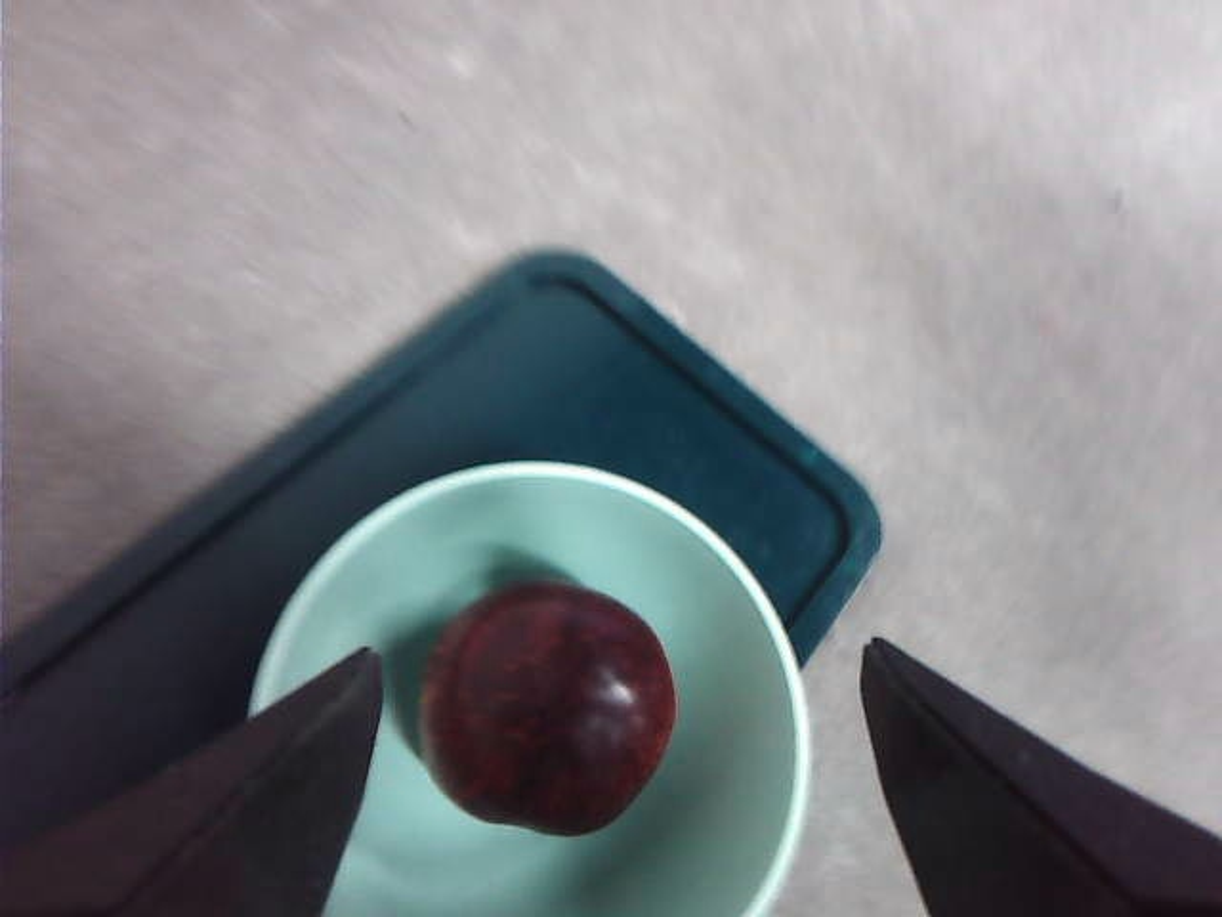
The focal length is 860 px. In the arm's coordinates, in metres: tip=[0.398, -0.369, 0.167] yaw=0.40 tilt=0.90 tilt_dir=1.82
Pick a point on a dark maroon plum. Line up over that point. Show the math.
Dark maroon plum: pixel (550, 705)
Where the gripper would land: (565, 775)
Offset right in the image ≈ -0.004 m
Offset up in the image ≈ 0.014 m
Image right, in the arm's axes = (cos(yaw), sin(yaw)) = (cos(0.40), sin(0.40)) = (0.921, 0.389)
Image up, in the arm's axes = (-sin(yaw), cos(yaw)) = (-0.389, 0.921)
Move = offset right × image right + offset up × image up = -0.004 × (0.921, 0.389) + 0.014 × (-0.389, 0.921) = (-0.009, 0.011) m
Goal = tip + move = (0.398, -0.369) + (-0.009, 0.011) = (0.389, -0.358) m
Distance to move = √((-0.009)² + 0.011²) = 0.014 m
Lined up to begin with (within 0.02 m)? 0.014 < 0.02, so yes
